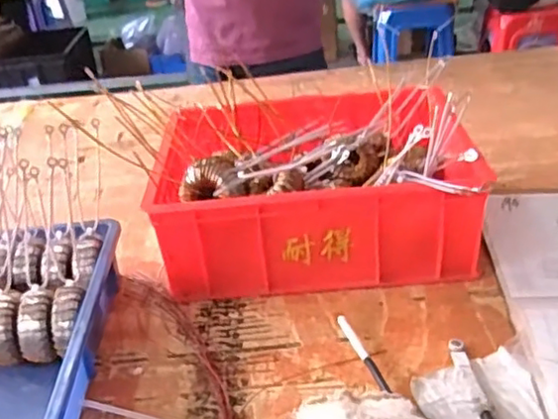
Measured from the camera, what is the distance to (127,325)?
0.769 m

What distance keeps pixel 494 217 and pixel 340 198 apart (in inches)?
10.01

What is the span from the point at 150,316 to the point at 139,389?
118 mm

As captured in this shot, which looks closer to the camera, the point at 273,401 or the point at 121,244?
the point at 273,401

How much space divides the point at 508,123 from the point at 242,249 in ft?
1.950

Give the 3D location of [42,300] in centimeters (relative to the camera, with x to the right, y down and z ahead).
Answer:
(-26.2, 10.1, 70.0)

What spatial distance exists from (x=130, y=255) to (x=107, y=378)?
0.797 feet

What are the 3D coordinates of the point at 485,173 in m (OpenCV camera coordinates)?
(0.238, -0.041, 0.744)

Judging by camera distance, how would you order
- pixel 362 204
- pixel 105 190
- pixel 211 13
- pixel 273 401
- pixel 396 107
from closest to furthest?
pixel 273 401, pixel 362 204, pixel 396 107, pixel 105 190, pixel 211 13

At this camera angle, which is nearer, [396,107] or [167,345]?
[167,345]

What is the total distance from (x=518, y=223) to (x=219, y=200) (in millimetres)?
405

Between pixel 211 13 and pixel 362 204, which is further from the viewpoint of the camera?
pixel 211 13

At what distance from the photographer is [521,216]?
2.840 feet

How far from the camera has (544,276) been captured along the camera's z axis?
76.7cm

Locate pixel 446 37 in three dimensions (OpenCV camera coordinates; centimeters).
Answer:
(72.1, -74.3, 275.6)

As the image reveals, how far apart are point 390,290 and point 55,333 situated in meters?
0.391

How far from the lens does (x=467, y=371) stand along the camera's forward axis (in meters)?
0.658

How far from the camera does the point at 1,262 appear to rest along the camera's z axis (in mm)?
766

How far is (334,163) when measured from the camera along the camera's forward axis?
2.668ft

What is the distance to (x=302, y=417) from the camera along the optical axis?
54.6 centimetres

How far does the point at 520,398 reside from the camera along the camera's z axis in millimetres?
627

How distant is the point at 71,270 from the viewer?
76.0 cm

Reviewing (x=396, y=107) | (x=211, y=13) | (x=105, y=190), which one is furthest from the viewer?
(x=211, y=13)
